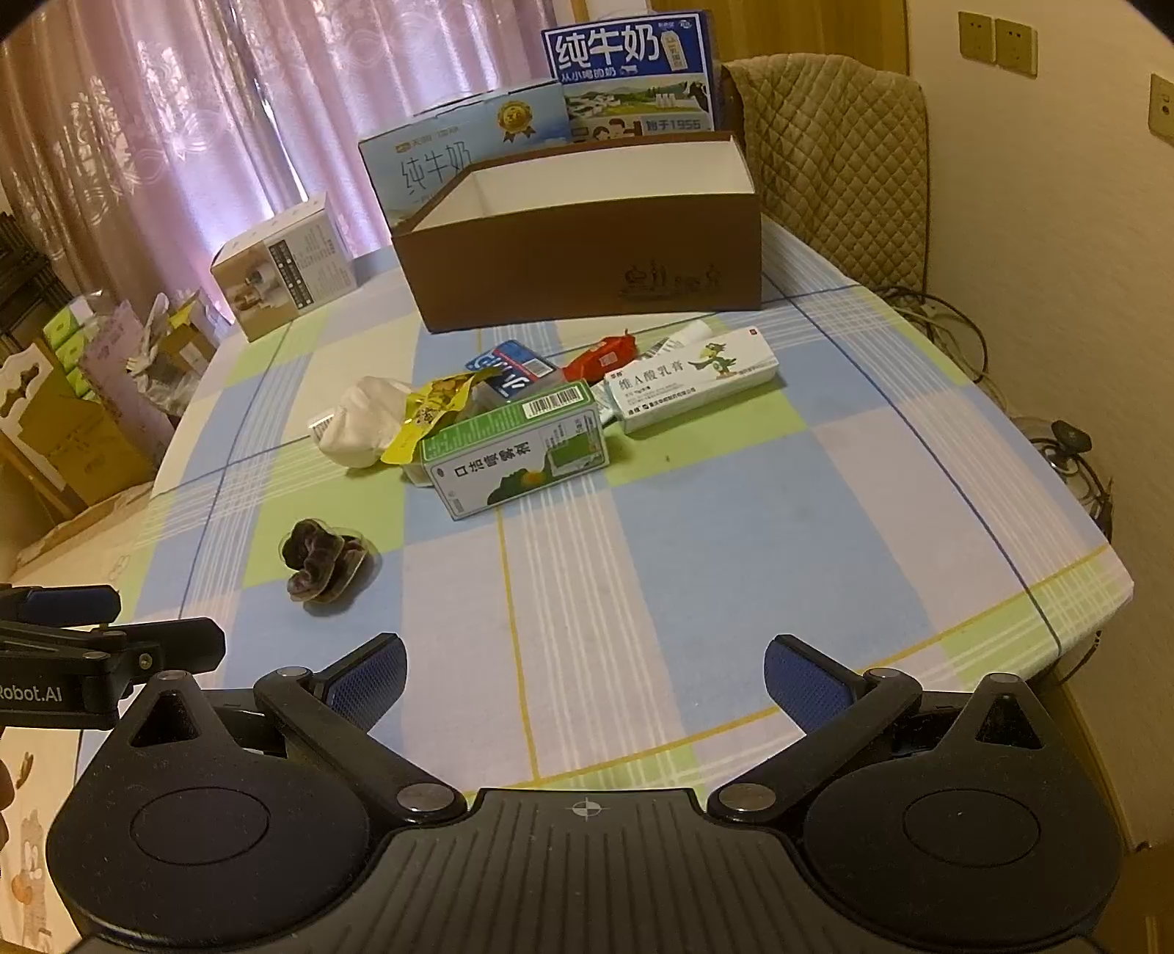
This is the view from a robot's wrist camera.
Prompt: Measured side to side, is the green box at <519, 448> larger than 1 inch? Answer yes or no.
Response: Yes.

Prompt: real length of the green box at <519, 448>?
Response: 4 inches.

